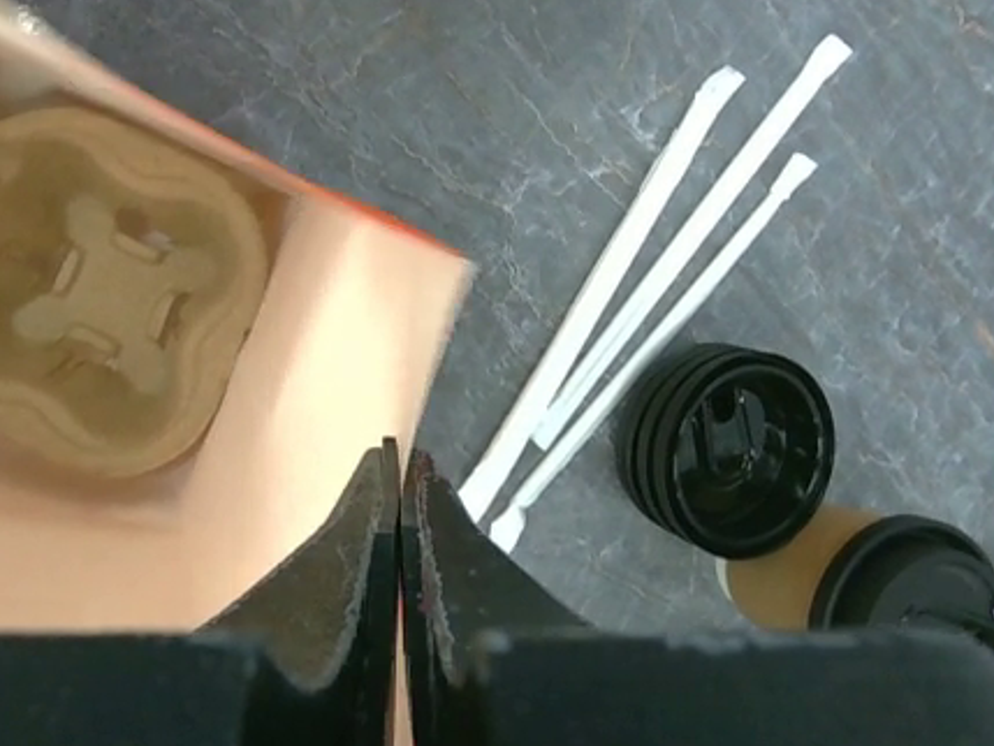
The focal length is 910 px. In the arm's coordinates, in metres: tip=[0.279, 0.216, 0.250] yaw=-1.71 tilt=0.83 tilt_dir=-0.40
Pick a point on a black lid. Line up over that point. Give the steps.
Black lid: pixel (909, 571)
Where the gripper would land: (245, 355)
Offset right in the picture ≈ 0.243 m
Offset up in the picture ≈ -0.082 m
Picture right, in the arm's axes = (cos(yaw), sin(yaw)) = (cos(-1.71), sin(-1.71)) = (-0.139, -0.990)
Picture up, in the arm's axes = (-sin(yaw), cos(yaw)) = (0.990, -0.139)
Move = offset right * picture right + offset up * picture up = 0.243 * (-0.139, -0.990) + (-0.082) * (0.990, -0.139) = (-0.115, -0.229) m
Target = tip + move = (0.279, 0.216) + (-0.115, -0.229) = (0.164, -0.013) m
Distance to move = sqrt((-0.115)^2 + (-0.229)^2) = 0.256 m
Lined up to begin with (within 0.02 m)? 0.256 >= 0.02, so no
